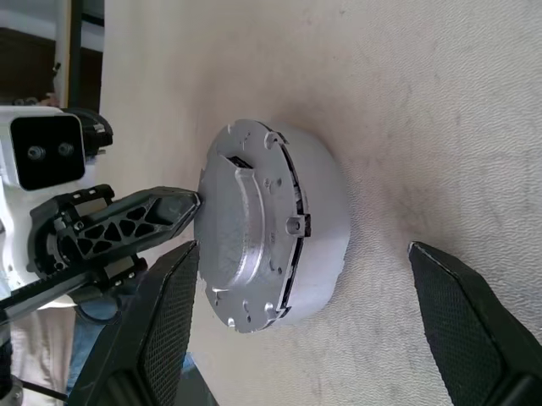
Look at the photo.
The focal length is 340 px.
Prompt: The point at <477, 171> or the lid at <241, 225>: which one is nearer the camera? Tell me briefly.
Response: That would be the point at <477, 171>.

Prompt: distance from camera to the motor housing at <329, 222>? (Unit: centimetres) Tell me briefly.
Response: It's roughly 11.9 cm from the lens.

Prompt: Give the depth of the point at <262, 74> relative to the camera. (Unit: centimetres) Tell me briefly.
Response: Its depth is about 18.5 cm.

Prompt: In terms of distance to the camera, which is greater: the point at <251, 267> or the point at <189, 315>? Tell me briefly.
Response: The point at <251, 267> is more distant.

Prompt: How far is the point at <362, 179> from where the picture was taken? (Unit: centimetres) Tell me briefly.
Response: The depth is 12.7 cm.

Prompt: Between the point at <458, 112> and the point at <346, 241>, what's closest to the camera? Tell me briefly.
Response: The point at <458, 112> is closest.

